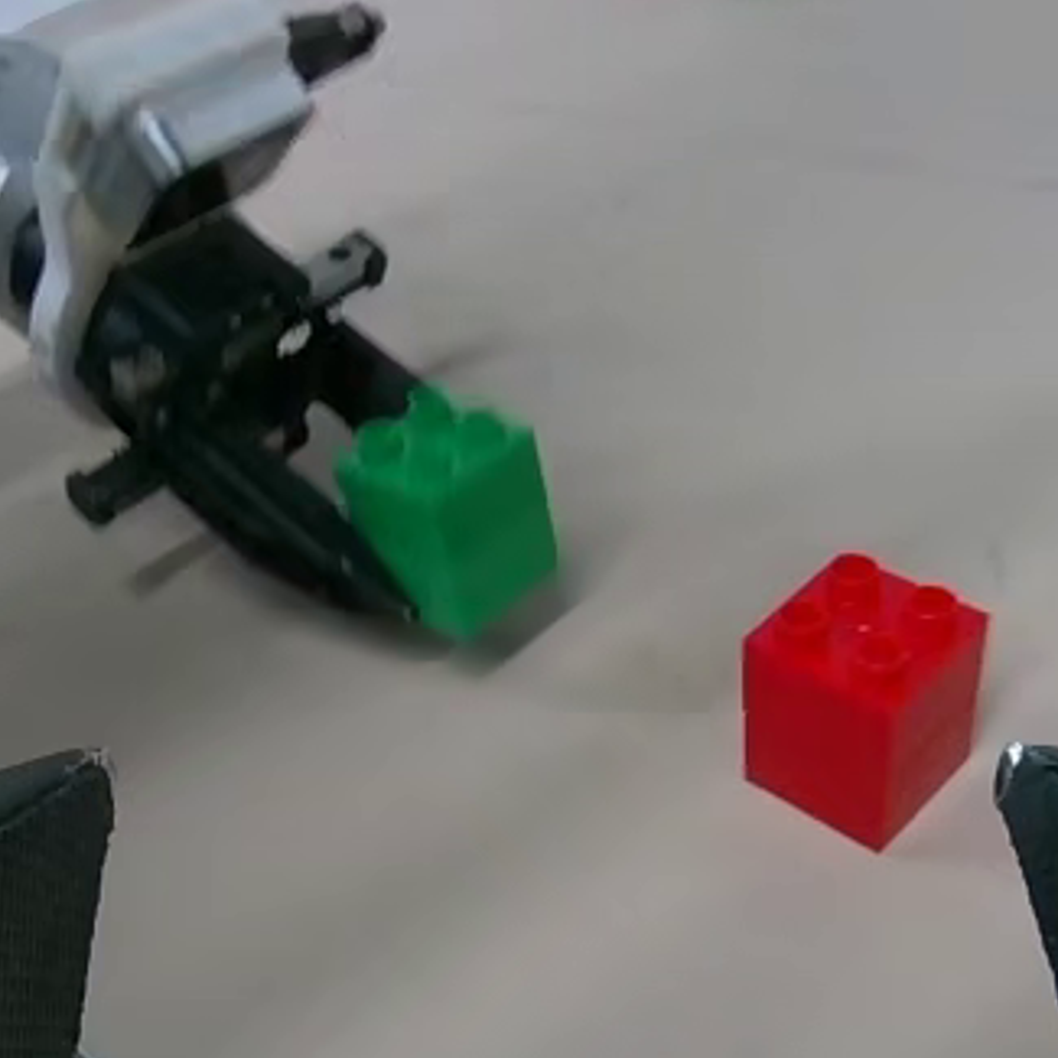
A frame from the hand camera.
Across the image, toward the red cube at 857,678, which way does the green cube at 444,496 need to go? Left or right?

Right

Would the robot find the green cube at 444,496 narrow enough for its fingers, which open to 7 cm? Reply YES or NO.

YES

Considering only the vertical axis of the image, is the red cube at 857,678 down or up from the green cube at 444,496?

Down

